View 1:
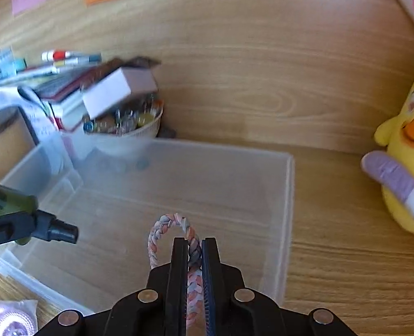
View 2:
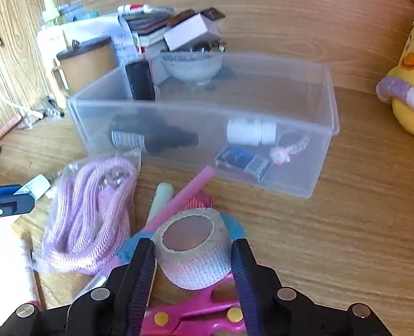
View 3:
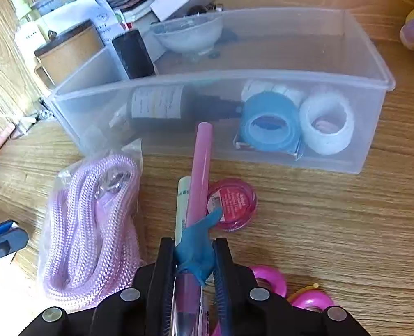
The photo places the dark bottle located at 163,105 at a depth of 16.1 centimeters.
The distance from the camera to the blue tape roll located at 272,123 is 14.9 centimeters.
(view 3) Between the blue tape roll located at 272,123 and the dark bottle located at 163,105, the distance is 7.0 centimeters.
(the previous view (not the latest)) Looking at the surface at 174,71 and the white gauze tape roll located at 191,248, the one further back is the surface at 174,71.
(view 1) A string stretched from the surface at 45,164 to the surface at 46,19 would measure 25.9 centimeters.
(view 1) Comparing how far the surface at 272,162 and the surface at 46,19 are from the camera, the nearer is the surface at 272,162.
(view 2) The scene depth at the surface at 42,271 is 16.6 centimeters.
